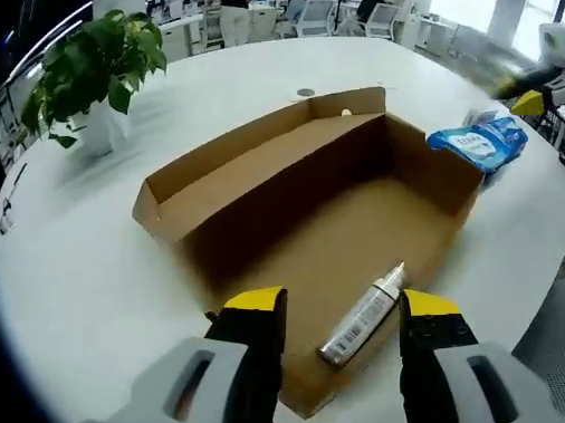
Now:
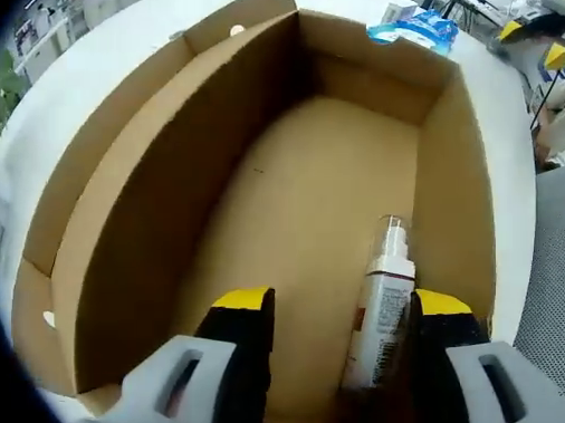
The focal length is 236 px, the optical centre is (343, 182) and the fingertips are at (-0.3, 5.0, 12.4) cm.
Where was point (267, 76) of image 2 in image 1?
[356, 154]
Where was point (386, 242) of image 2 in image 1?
[389, 274]
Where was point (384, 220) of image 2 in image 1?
[396, 265]
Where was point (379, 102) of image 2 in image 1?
[427, 190]
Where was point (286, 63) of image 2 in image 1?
[372, 147]
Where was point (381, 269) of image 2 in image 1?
[378, 285]
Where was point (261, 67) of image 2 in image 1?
[354, 148]
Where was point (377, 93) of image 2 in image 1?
[428, 183]
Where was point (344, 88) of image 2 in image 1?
[407, 175]
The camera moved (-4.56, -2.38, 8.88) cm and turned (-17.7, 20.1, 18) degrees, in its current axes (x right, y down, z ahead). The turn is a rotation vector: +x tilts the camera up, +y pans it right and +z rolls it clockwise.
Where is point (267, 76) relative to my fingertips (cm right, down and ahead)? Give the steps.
Match in image 1: (356, 154)
Lens distortion: too large to triangulate
Estimated depth ≈ 16.3 cm
Right of the camera ≈ -5.9 cm
Down from the camera ≈ -8.2 cm
From the fingertips = (right, down, depth) - fingertips = (-5.9, -8.2, 16.3) - (-0.3, 5.0, 12.4) = (-5.6, -13.2, 3.9) cm
Between the fingers? no
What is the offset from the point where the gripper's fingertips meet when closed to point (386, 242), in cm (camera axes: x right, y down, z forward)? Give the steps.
Match in image 1: (389, 274)
Lens distortion: too large to triangulate
Estimated depth ≈ 14.5 cm
Right of the camera ≈ 2.8 cm
Down from the camera ≈ 3.8 cm
From the fingertips = (right, down, depth) - fingertips = (2.8, 3.8, 14.5) - (-0.3, 5.0, 12.4) = (3.1, -1.2, 2.1) cm
Between the fingers? no
